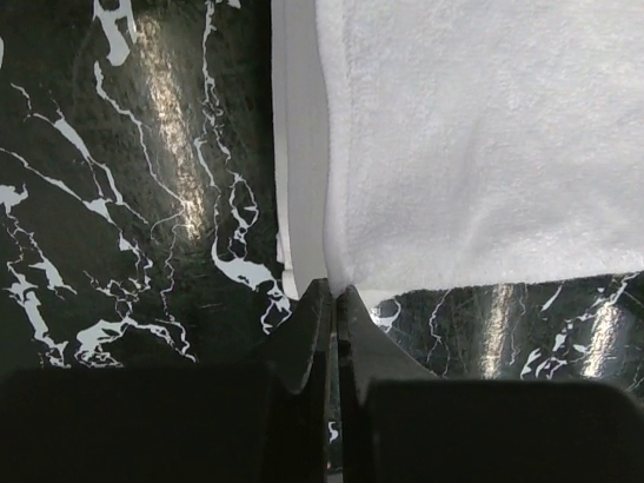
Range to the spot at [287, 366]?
The camera is 0.078 m from the spot at [287, 366].
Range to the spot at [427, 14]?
The camera is 0.171 m from the spot at [427, 14].
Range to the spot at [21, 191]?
The camera is 0.189 m from the spot at [21, 191].
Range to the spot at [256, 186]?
The camera is 0.202 m from the spot at [256, 186].
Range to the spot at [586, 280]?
The camera is 0.260 m from the spot at [586, 280].
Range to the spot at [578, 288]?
The camera is 0.262 m from the spot at [578, 288].
